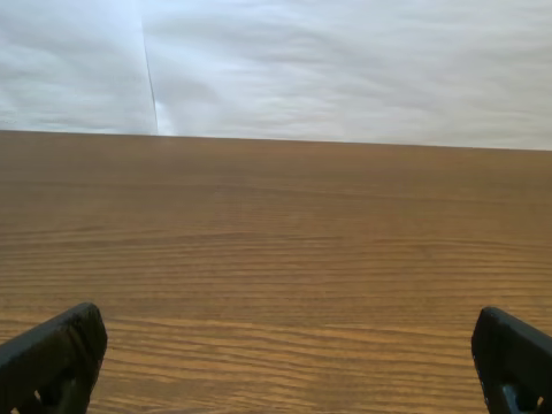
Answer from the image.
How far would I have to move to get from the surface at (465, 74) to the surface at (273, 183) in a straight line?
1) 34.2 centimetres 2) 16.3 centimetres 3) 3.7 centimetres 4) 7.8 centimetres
1
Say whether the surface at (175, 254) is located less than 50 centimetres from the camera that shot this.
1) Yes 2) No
1
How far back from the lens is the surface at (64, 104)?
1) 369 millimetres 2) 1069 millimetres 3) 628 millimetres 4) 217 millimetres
3
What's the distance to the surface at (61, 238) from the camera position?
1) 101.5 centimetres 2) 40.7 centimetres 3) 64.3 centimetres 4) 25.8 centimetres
2
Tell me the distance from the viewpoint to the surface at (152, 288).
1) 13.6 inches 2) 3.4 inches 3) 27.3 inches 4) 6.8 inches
1
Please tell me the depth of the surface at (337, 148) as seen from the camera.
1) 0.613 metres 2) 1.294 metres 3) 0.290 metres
1
